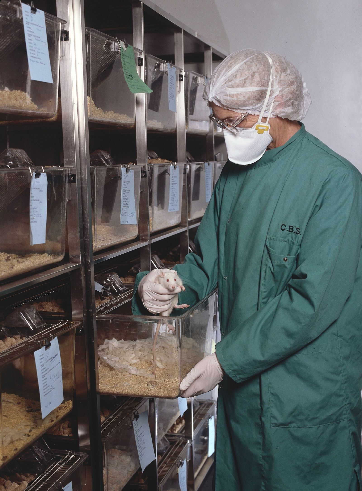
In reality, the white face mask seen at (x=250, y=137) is 0.1 m wide.
